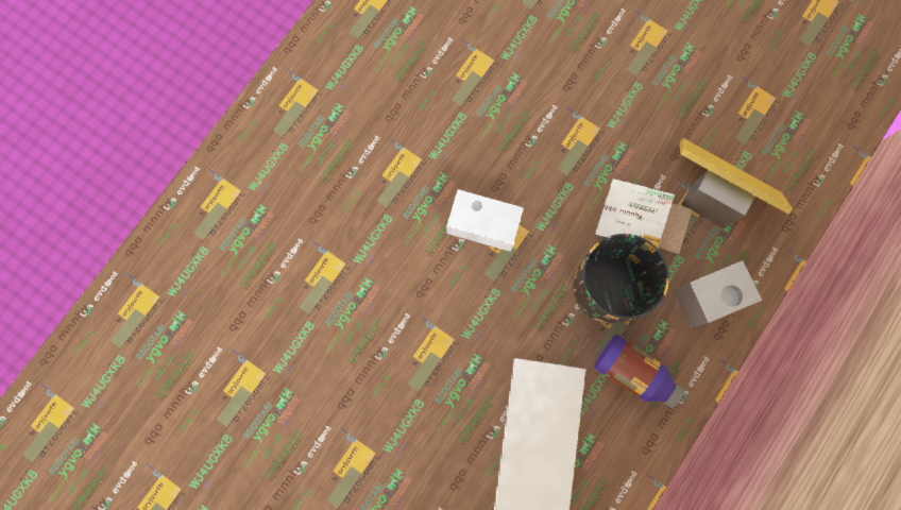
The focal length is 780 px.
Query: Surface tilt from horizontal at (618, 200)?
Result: 13 deg.
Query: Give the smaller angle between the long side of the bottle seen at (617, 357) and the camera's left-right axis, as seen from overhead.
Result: 34 deg.
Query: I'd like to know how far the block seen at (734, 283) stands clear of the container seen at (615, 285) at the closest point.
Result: 3.6 cm.
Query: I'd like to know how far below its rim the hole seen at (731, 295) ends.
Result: 1.5 cm.
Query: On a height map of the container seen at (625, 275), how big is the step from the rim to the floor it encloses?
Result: 10.7 cm.
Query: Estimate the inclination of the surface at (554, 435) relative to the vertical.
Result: 90 deg.
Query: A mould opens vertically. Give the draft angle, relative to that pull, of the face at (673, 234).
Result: 90 deg.
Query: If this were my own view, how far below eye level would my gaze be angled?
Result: 79 deg.
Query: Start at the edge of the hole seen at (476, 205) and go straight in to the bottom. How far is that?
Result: 0.9 cm.
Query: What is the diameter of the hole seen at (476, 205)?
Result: 1.5 cm.
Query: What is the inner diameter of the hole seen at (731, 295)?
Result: 2.8 cm.
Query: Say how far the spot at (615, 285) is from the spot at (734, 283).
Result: 15.8 cm.
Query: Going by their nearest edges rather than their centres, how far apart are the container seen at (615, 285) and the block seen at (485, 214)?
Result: 9.3 cm.
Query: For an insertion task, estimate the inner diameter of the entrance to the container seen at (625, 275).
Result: 10.4 cm.
